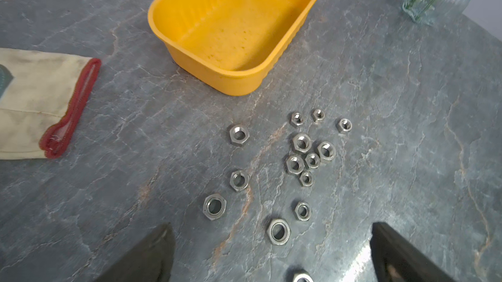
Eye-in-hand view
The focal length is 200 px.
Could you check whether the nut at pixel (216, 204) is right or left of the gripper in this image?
Left.

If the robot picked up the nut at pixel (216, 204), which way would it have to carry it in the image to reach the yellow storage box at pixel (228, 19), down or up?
Up.

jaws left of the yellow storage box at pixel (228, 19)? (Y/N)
N.

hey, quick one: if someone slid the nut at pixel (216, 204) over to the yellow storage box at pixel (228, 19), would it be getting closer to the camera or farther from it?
Farther.

